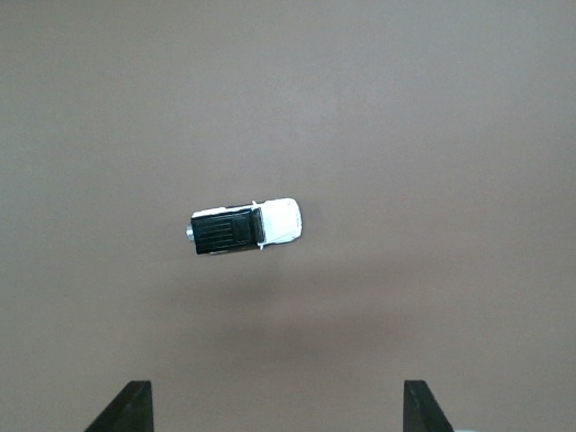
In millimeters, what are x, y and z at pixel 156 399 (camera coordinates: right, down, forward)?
(-170, 239, 555)

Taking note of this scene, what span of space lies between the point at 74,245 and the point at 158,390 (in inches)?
8.44

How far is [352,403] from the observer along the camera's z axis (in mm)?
545

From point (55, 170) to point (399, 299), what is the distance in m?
0.46

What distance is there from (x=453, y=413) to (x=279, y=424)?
228 millimetres

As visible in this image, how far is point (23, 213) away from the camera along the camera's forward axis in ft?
1.78

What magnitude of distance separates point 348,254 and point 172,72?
306 mm

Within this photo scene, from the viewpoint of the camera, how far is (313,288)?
0.54m

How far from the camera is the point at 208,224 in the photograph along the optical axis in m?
0.48

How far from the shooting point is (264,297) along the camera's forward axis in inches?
21.21

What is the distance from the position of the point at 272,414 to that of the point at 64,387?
27.3 centimetres

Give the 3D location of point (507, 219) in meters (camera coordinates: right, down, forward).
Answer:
(0.273, 0.005, 0.517)

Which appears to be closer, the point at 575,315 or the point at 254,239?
the point at 254,239

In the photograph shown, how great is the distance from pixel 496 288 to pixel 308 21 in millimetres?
400

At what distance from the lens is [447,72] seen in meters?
0.51

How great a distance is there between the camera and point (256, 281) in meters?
0.54

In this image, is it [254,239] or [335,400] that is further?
[335,400]

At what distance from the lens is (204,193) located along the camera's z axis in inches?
20.92

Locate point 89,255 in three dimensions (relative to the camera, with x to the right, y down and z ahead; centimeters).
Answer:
(-24.8, 4.9, 54.3)

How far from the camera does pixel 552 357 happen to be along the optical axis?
52.9cm
